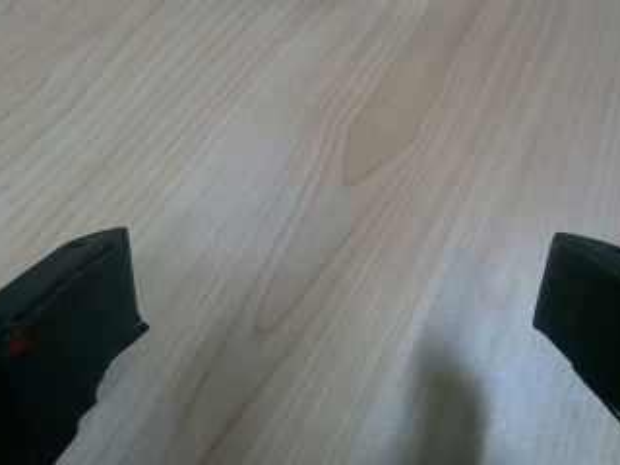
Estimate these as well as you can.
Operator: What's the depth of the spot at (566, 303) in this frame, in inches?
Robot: ~3.3 in
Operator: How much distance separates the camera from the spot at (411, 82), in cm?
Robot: ~17.0 cm
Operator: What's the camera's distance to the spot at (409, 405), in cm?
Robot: ~11.0 cm
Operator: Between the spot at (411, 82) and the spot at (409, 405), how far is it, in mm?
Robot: ~122 mm
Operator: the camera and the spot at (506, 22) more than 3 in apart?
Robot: yes
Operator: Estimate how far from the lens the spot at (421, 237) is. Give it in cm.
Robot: ~13.5 cm
